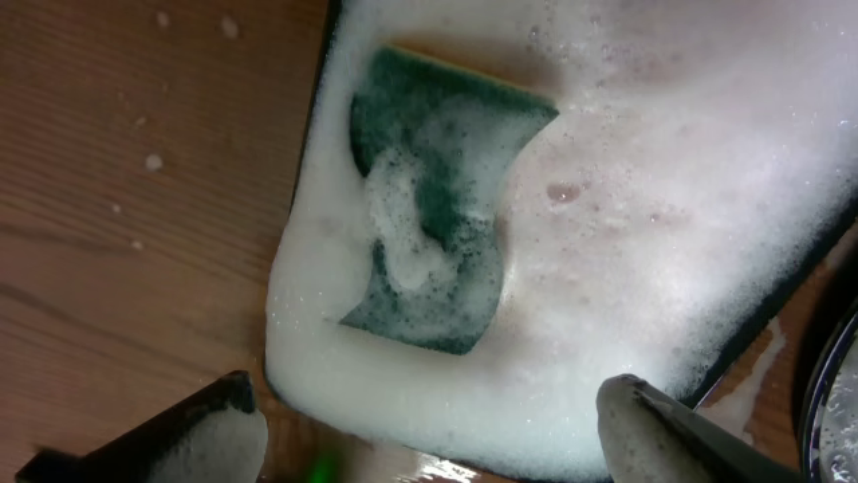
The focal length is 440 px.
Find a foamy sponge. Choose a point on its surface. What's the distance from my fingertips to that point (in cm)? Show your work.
Where the fingertips would meet: pixel (427, 396), depth ≈ 9.5 cm
Foamy sponge: pixel (445, 122), depth ≈ 15.2 cm
Forward = object depth - fingertip depth = 15.2 - 9.5 = 5.7 cm
Right of the fingertips ≈ 0.6 cm
Down from the fingertips ≈ -7.5 cm
Straight-line distance = √(forward² + right² + down²) = √(5.7² + 0.6² + (-7.5)²) = 9.4 cm
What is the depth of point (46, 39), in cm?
19.2
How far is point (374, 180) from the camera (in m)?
0.165
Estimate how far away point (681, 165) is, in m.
0.151
